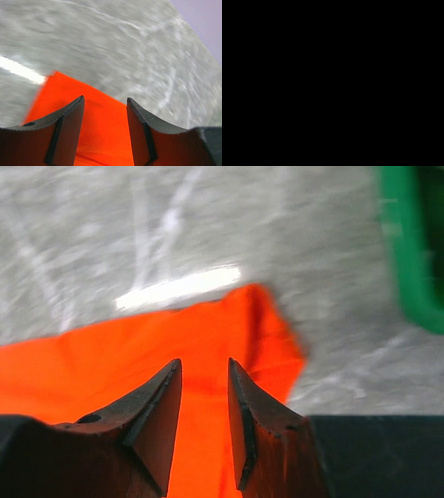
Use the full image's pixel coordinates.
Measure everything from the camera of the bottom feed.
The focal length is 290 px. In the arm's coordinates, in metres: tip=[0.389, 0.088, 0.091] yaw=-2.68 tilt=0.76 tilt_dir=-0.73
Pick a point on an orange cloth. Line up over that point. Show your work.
Orange cloth: at (120, 355)
Spot straight below the gripper: (238, 340)
Error right in the picture ≈ -0.106 m
Error up in the picture ≈ -0.021 m
Picture right, in the arm's axes = (cos(yaw), sin(yaw)) = (cos(-2.68), sin(-2.68)) = (-0.895, -0.445)
Picture up, in the arm's axes = (-sin(yaw), cos(yaw)) = (0.445, -0.895)
Move = error right * picture right + error up * picture up = -0.106 * (-0.895, -0.445) + (-0.021) * (0.445, -0.895) = (0.086, 0.066) m
Target = tip + move = (0.389, 0.088) + (0.086, 0.066) = (0.475, 0.154) m
Length of the move = sqrt(0.086^2 + 0.066^2) = 0.108 m
Lined up to begin with (within 0.02 m)? 0.108 >= 0.02, so no
